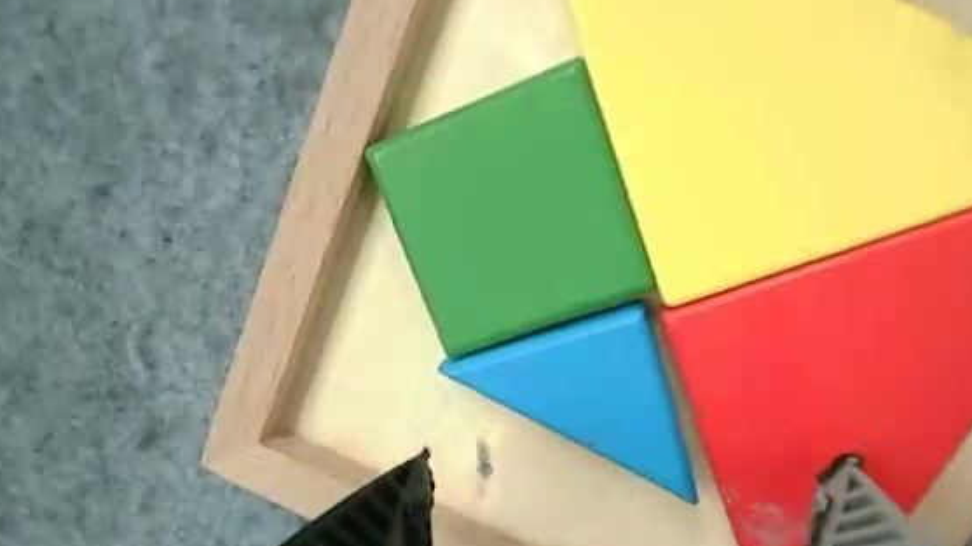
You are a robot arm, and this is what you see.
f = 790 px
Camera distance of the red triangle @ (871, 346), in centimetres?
11.7 centimetres, roughly.

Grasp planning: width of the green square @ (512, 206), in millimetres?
Something like 35 millimetres.

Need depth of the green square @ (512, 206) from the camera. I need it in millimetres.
Roughly 119 millimetres.

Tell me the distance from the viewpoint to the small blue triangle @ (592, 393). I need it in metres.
Approximately 0.126 metres.

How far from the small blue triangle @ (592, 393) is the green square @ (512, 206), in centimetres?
3.2 centimetres

